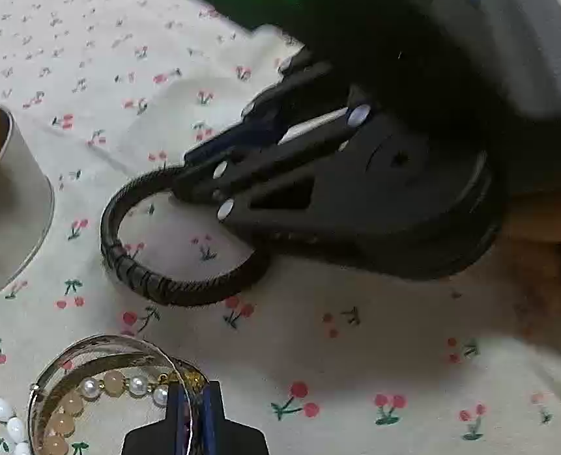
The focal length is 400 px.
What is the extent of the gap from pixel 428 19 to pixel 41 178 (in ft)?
0.582

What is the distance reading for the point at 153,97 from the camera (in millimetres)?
216

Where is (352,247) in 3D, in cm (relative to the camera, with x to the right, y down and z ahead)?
(1.7, 0.4, 9.2)

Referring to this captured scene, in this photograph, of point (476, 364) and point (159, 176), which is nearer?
point (476, 364)

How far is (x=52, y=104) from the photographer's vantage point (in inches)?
8.71

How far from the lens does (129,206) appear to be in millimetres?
175

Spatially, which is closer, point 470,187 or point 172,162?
point 470,187

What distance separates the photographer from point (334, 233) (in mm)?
91

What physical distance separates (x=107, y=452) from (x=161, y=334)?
0.048 meters

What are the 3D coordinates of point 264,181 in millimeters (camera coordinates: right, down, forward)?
(-5, -15, 128)

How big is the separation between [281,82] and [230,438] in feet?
0.448

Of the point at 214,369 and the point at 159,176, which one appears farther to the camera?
the point at 159,176

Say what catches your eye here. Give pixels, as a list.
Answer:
- silver bangle [98, 355]

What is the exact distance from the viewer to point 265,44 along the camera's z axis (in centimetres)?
27.4

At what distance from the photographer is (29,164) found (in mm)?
156

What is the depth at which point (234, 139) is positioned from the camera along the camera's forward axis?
16.6 centimetres

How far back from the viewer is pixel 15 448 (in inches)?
4.01

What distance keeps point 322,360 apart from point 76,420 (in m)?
0.091
